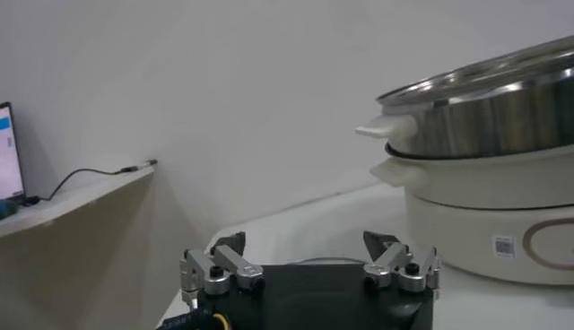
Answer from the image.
<question>Estimate how far from the lens point x=27, y=311 is. Use inches. Round it. Tell me briefly.</question>
<answer>33 in.</answer>
<question>How far is point x=269, y=213 located from point x=54, y=300? Use inches. Round it. Tell me briefly.</question>
<answer>Close to 26 in.</answer>
<question>Distance of point x=269, y=213 from the lens? Use inches. Round it. Answer in a sentence.</question>
<answer>It's roughly 29 in from the lens.</answer>
